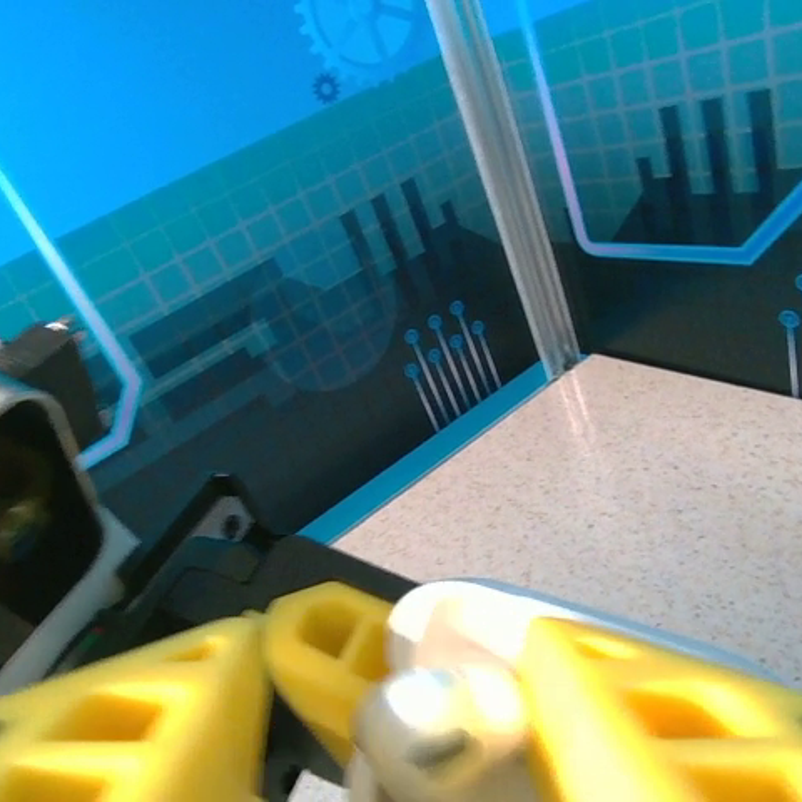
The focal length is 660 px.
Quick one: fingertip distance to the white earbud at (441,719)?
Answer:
Close to 1.7 cm.
